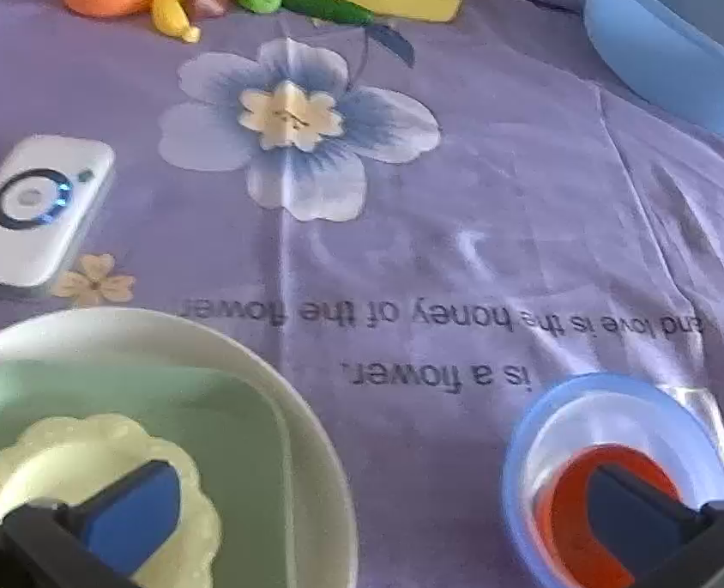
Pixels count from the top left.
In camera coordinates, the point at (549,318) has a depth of 32 cm.
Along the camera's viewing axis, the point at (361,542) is 23 cm out.
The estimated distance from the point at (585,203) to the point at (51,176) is 31 cm.
